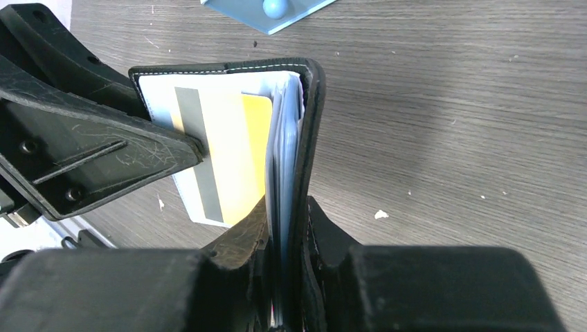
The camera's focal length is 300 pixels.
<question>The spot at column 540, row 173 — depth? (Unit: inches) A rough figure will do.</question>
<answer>7in</answer>
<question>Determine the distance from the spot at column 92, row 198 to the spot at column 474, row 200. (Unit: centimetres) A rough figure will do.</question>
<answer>22cm</answer>
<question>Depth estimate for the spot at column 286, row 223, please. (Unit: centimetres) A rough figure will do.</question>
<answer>9cm</answer>
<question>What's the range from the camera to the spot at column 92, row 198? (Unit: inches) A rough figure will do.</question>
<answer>6in</answer>
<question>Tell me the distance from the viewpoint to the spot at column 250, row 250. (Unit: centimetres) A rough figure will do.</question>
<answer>8cm</answer>
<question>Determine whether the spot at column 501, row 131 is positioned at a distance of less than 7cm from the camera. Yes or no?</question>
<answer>no</answer>
